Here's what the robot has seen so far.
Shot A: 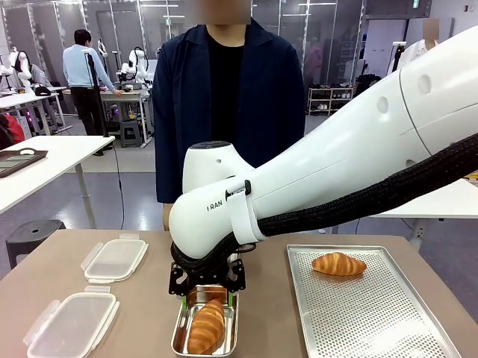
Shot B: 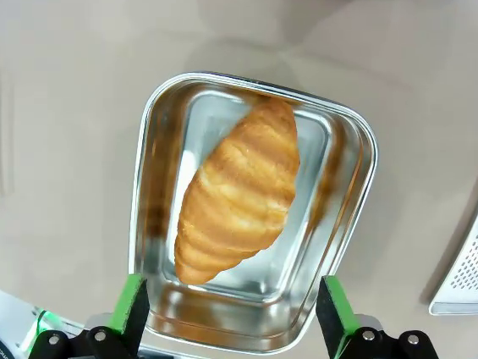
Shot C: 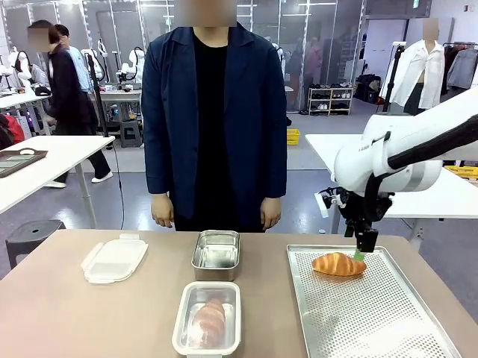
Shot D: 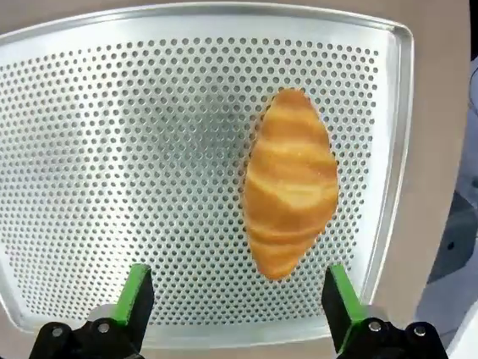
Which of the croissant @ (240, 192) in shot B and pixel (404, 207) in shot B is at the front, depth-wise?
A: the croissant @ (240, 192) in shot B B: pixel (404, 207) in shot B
A: the croissant @ (240, 192) in shot B

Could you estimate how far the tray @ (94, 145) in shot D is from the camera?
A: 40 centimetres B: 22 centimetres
B: 22 centimetres

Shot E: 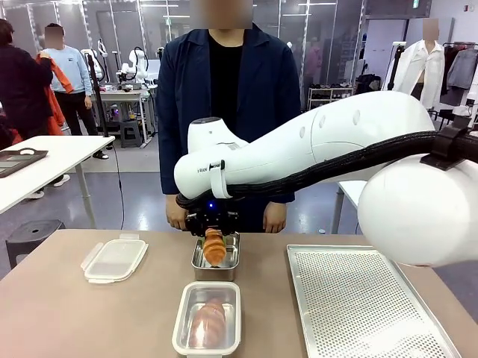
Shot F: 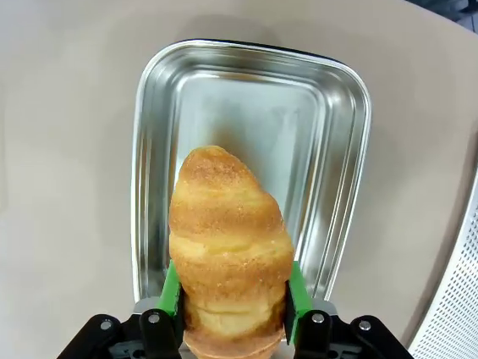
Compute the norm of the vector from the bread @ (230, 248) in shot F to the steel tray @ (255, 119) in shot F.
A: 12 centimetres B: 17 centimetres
A: 12 centimetres

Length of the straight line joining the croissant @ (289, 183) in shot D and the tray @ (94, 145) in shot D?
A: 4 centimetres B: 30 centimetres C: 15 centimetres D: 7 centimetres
C: 15 centimetres

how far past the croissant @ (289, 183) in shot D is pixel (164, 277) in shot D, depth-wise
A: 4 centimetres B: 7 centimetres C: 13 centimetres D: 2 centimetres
B: 7 centimetres

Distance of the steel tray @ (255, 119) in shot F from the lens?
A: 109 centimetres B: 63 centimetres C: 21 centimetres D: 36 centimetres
C: 21 centimetres

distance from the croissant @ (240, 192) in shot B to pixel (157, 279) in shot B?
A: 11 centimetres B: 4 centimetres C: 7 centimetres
A: 11 centimetres

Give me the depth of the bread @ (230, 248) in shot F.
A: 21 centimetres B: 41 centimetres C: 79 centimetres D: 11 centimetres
D: 11 centimetres

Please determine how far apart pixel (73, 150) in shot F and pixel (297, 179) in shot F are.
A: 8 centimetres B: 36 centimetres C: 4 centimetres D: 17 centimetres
D: 17 centimetres

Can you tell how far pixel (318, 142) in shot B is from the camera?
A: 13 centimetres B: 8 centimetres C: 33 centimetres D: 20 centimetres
D: 20 centimetres

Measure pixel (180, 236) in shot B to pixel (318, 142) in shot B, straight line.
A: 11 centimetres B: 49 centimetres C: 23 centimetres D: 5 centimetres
A: 11 centimetres

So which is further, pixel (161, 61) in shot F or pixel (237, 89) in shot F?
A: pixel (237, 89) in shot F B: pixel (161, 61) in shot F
A: pixel (237, 89) in shot F

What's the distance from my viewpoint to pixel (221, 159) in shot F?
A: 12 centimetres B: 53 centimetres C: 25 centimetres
A: 12 centimetres

